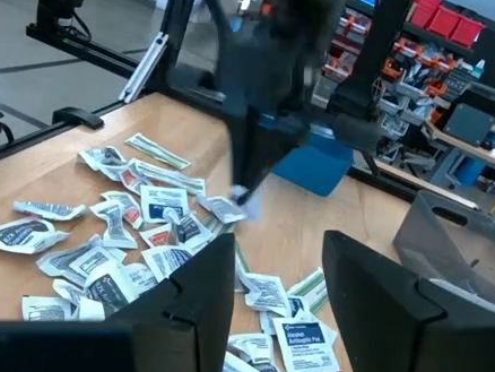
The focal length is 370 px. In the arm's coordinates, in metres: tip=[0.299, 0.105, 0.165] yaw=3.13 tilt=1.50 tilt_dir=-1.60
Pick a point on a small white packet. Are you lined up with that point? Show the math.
Small white packet: at (43, 309)
Spot straight below the gripper: below the image
Gap right in the image ≈ -0.101 m
Gap up in the image ≈ 0.095 m
Image right, in the arm's axes = (cos(yaw), sin(yaw)) = (cos(3.13), sin(3.13)) = (-1.000, 0.012)
Image up, in the arm's axes = (-sin(yaw), cos(yaw)) = (-0.012, -1.000)
Move = gap right × image right + gap up × image up = -0.101 × (-1.000, 0.012) + 0.095 × (-0.012, -1.000) = (0.100, -0.096) m
Goal = tip + move = (0.299, 0.105) + (0.100, -0.096) = (0.399, 0.009) m
Length of the move = √(0.100² + (-0.096)²) = 0.139 m
Lined up (within 0.02 m)? 0.139 ≥ 0.02, so no
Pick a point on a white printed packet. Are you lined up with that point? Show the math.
White printed packet: at (119, 239)
Spot straight below the gripper: below the image
Gap right in the image ≈ -0.078 m
Gap up in the image ≈ 0.184 m
Image right, in the arm's axes = (cos(yaw), sin(yaw)) = (cos(3.13), sin(3.13)) = (-1.000, 0.012)
Image up, in the arm's axes = (-sin(yaw), cos(yaw)) = (-0.012, -1.000)
Move = gap right × image right + gap up × image up = -0.078 × (-1.000, 0.012) + 0.184 × (-0.012, -1.000) = (0.076, -0.185) m
Goal = tip + move = (0.299, 0.105) + (0.076, -0.185) = (0.375, -0.080) m
Length of the move = √(0.076² + (-0.185)²) = 0.200 m
Lined up (within 0.02 m)? 0.200 ≥ 0.02, so no
